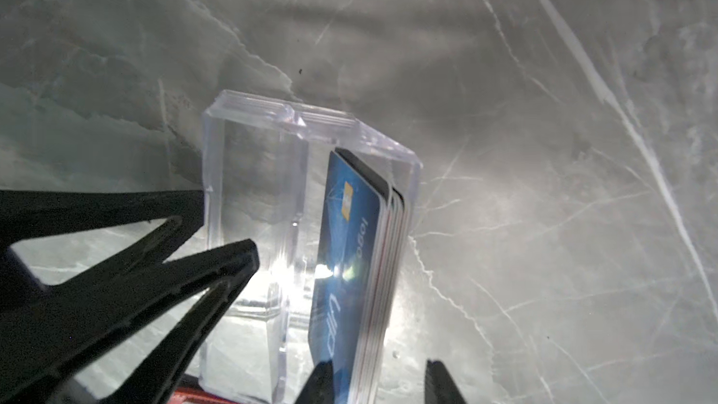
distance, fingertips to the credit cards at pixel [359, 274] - 0.028 m
